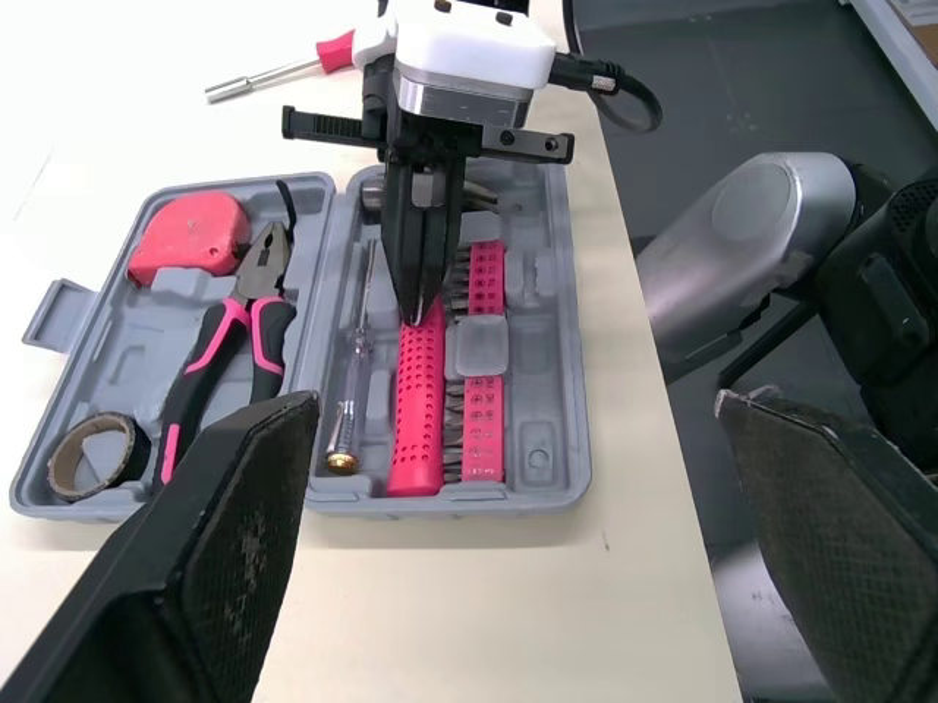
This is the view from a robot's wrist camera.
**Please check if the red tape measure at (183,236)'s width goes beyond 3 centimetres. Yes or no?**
Yes.

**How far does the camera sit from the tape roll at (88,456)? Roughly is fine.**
25 centimetres.

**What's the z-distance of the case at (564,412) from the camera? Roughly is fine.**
23 centimetres.

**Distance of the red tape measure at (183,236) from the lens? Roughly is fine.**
31 centimetres.

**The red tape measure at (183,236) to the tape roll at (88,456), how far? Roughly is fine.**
13 centimetres.

